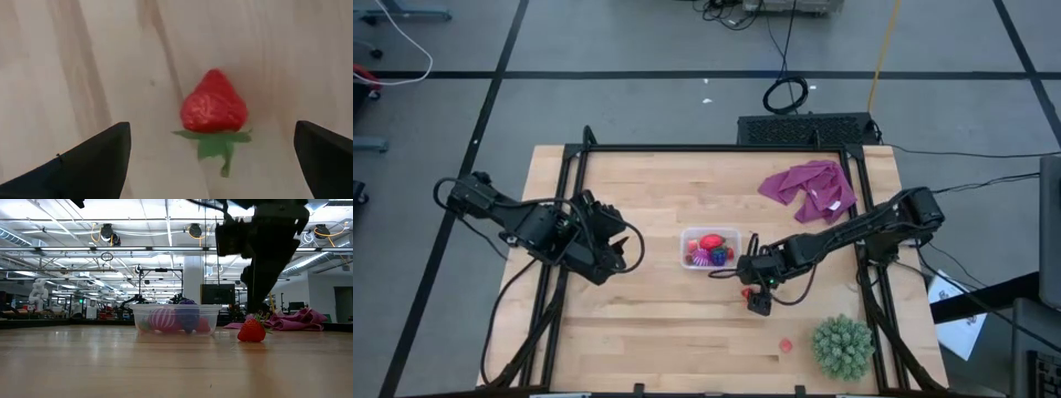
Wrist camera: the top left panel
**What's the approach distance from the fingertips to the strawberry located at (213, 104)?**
Approximately 2.0 centimetres.

